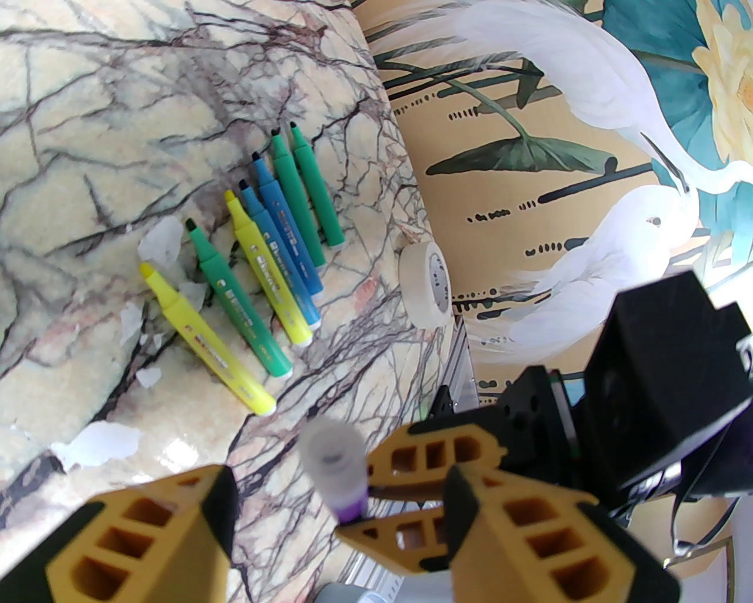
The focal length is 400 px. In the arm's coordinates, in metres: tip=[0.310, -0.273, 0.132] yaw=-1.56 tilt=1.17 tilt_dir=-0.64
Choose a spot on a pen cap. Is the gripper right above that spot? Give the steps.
Pen cap: pixel (330, 447)
Where the gripper would land: (321, 470)
Offset right in the picture ~ -0.009 m, after correcting for the viewing angle (in raw pixels, the point is right of the landing spot)
Offset up in the picture ~ 0.007 m
Picture right, in the arm's axes = (cos(yaw), sin(yaw)) = (cos(-1.56), sin(-1.56)) = (0.011, -1.000)
Picture up, in the arm's axes = (-sin(yaw), cos(yaw)) = (1.000, 0.011)
Move = offset right * picture right + offset up * picture up = -0.009 * (0.011, -1.000) + 0.007 * (1.000, 0.011) = (0.007, 0.009) m
Goal = tip + move = (0.310, -0.273) + (0.007, 0.009) = (0.317, -0.264) m
Length of the move = sqrt(0.007**2 + 0.009**2) = 0.011 m
Lined up (within 0.02 m)? 0.011 < 0.02, so yes
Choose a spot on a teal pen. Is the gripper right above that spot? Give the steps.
Teal pen: pixel (233, 300)
Where the gripper would land: (321, 470)
Offset right in the picture ~ 0.068 m, after correcting for the viewing angle (in raw pixels, the point is left of the landing spot)
Offset up in the picture ~ 0.085 m
Picture right, in the arm's axes = (cos(yaw), sin(yaw)) = (cos(-1.56), sin(-1.56)) = (0.011, -1.000)
Picture up, in the arm's axes = (-sin(yaw), cos(yaw)) = (1.000, 0.011)
Move = offset right * picture right + offset up * picture up = 0.068 * (0.011, -1.000) + 0.085 * (1.000, 0.011) = (0.086, -0.067) m
Goal = tip + move = (0.310, -0.273) + (0.086, -0.067) = (0.396, -0.340) m
Length of the move = sqrt(0.086**2 + (-0.067)**2) = 0.109 m
Lined up (within 0.02 m)? 0.109 >= 0.02, so no
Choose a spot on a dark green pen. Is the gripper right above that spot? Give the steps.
Dark green pen: pixel (289, 179)
Where the gripper would land: (321, 470)
Offset right in the picture ~ 0.110 m, after correcting for the viewing angle (in raw pixels, the point is left of the landing spot)
Offset up in the picture ~ 0.196 m
Picture right, in the arm's axes = (cos(yaw), sin(yaw)) = (cos(-1.56), sin(-1.56)) = (0.011, -1.000)
Picture up, in the arm's axes = (-sin(yaw), cos(yaw)) = (1.000, 0.011)
Move = offset right * picture right + offset up * picture up = 0.110 * (0.011, -1.000) + 0.196 * (1.000, 0.011) = (0.197, -0.108) m
Goal = tip + move = (0.310, -0.273) + (0.197, -0.108) = (0.507, -0.381) m
Length of the move = sqrt(0.197**2 + (-0.108)**2) = 0.225 m
Lined up (within 0.02 m)? 0.225 >= 0.02, so no
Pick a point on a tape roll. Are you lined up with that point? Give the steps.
Tape roll: pixel (422, 268)
Where the gripper would land: (321, 470)
Offset right in the picture ~ 0.348 m
Offset up in the picture ~ 0.198 m
Picture right, in the arm's axes = (cos(yaw), sin(yaw)) = (cos(-1.56), sin(-1.56)) = (0.011, -1.000)
Picture up, in the arm's axes = (-sin(yaw), cos(yaw)) = (1.000, 0.011)
Move = offset right * picture right + offset up * picture up = 0.348 * (0.011, -1.000) + 0.198 * (1.000, 0.011) = (0.202, -0.346) m
Goal = tip + move = (0.310, -0.273) + (0.202, -0.346) = (0.512, -0.619) m
Length of the move = sqrt(0.202**2 + (-0.346)**2) = 0.401 m
Lined up (within 0.02 m)? 0.401 >= 0.02, so no
